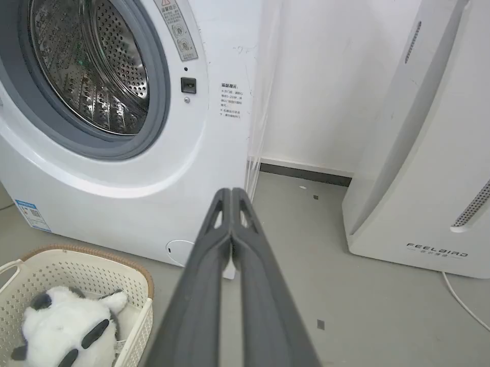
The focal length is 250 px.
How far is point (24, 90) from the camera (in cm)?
47.1
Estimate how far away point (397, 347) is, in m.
0.532
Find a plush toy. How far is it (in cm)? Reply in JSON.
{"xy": [70, 328], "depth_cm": 42.4}
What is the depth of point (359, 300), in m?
0.619
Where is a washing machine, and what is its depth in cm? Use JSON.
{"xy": [101, 92], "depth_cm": 65.6}
